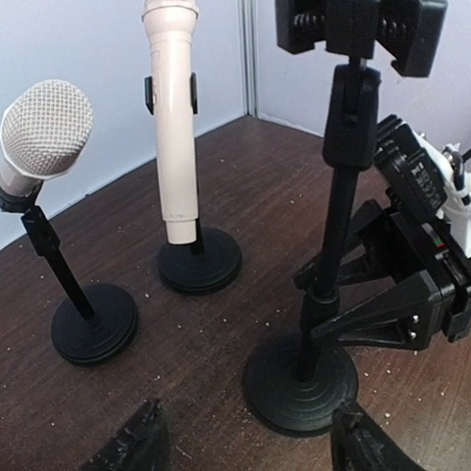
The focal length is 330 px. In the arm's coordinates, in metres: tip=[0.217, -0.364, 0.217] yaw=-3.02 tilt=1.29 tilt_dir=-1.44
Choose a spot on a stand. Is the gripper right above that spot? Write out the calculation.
Stand: pixel (202, 267)
Going straight down, the gripper lands: below the picture
Error right in the picture ≈ -0.064 m
Error up in the picture ≈ 0.248 m
Picture right, in the arm's axes = (cos(yaw), sin(yaw)) = (cos(-3.02), sin(-3.02)) = (-0.993, -0.121)
Picture up, in the arm's axes = (-sin(yaw), cos(yaw)) = (0.121, -0.993)
Move = error right · picture right + error up · picture up = -0.064 · (-0.993, -0.121) + 0.248 · (0.121, -0.993) = (0.094, -0.239) m
Goal = tip + move = (0.217, -0.364) + (0.094, -0.239) = (0.311, -0.603) m
Distance to move = √(0.094² + (-0.239)²) = 0.257 m
Lined up (within 0.02 m)? 0.257 ≥ 0.02, so no
